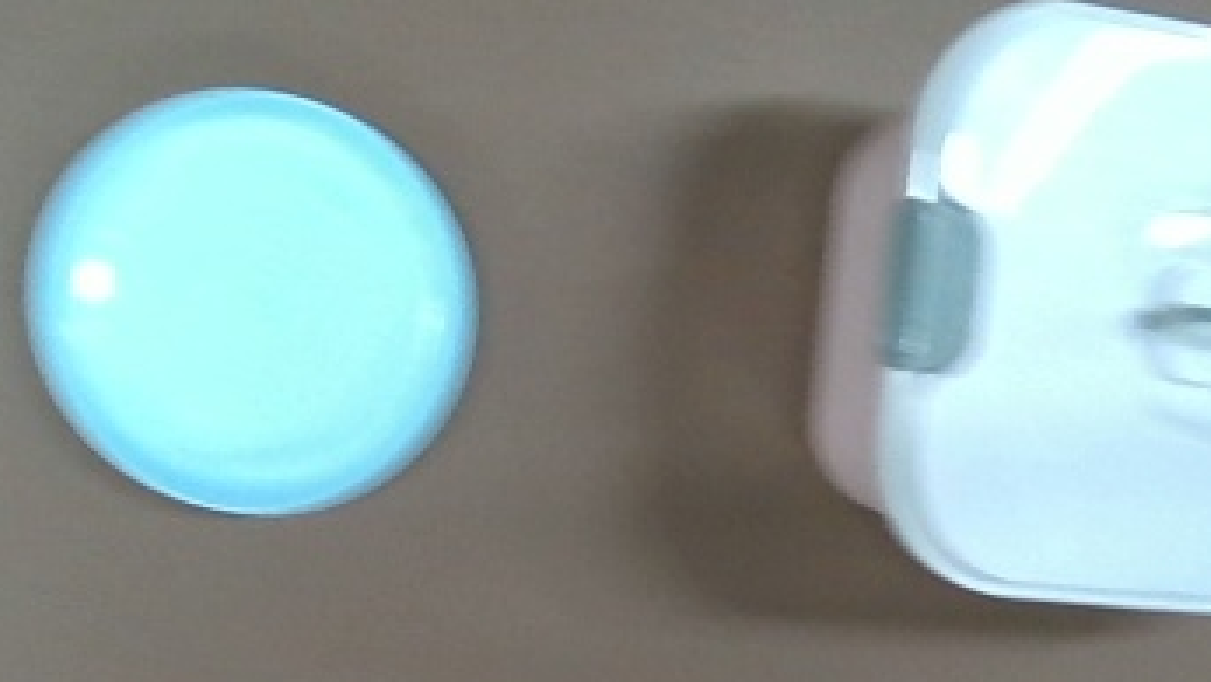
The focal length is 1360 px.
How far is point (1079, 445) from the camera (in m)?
0.55
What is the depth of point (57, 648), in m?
0.61
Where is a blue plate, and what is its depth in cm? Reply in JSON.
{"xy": [253, 274], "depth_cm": 61.1}
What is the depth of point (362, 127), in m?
0.60
